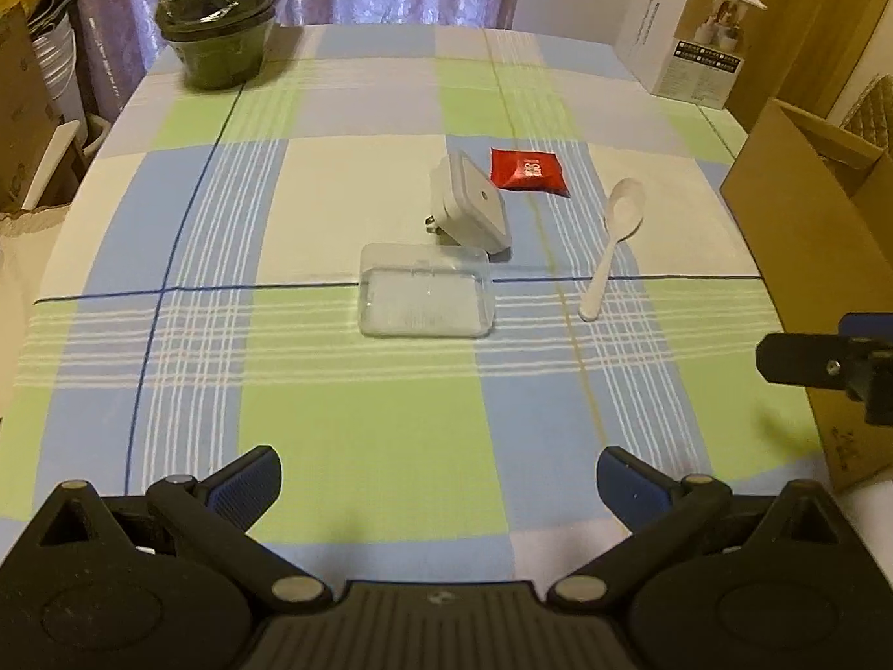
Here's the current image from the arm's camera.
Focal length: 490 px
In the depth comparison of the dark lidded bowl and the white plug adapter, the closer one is the white plug adapter.
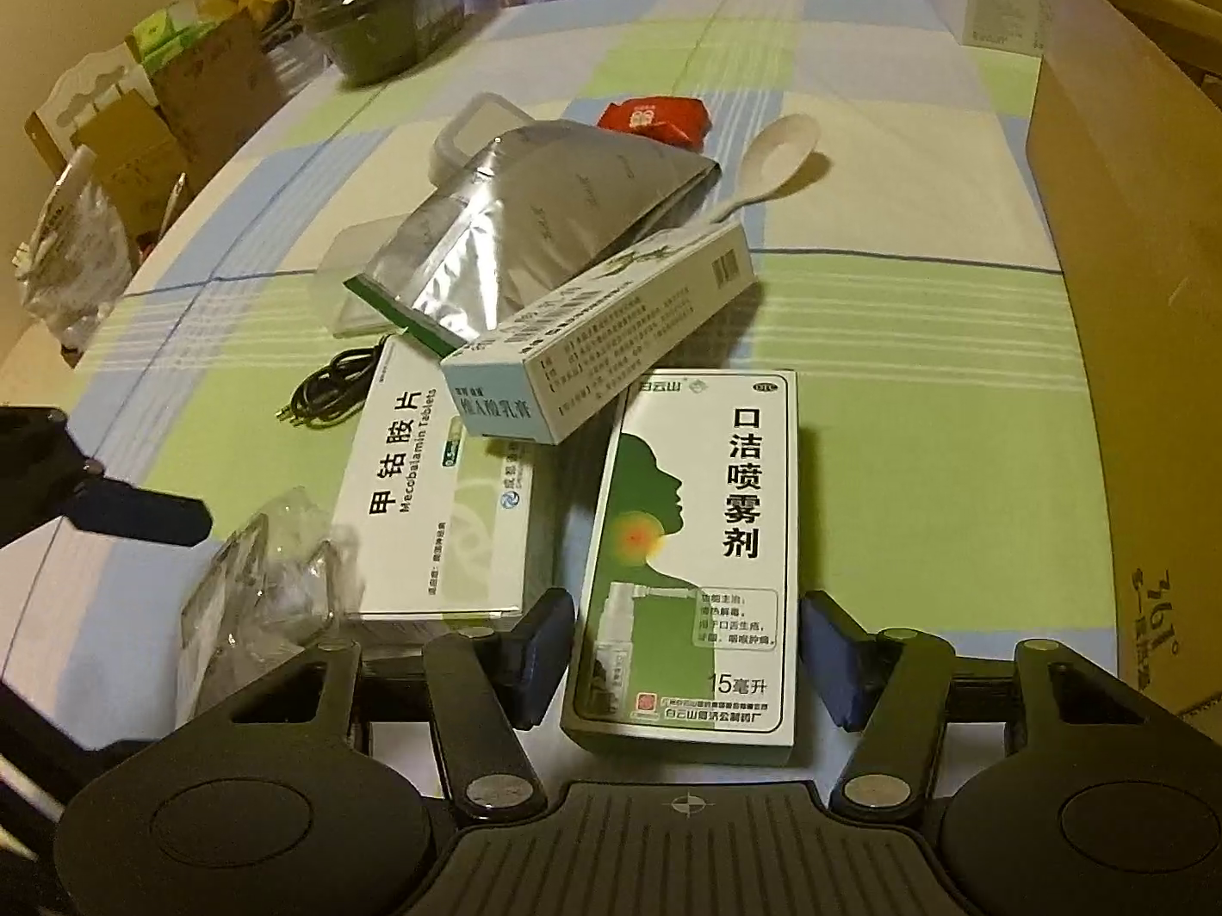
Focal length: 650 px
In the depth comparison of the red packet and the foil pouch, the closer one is the foil pouch.
